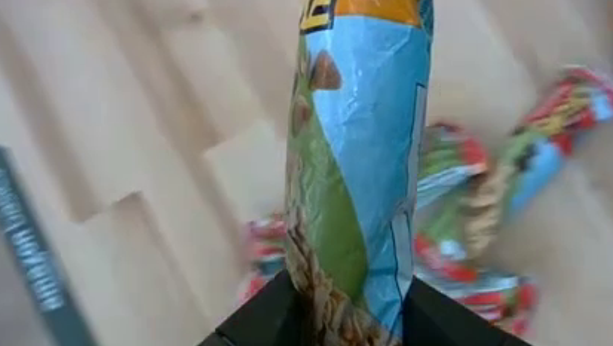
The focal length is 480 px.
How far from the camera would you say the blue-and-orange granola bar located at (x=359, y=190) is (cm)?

8.6 centimeters

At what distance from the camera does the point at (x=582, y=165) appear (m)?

0.258 meters

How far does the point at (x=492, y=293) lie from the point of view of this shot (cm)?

23.5 centimeters

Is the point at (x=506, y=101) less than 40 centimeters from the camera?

yes

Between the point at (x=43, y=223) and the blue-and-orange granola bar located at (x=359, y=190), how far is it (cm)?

25.8 centimeters

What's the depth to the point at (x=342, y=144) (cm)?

8.6 centimeters

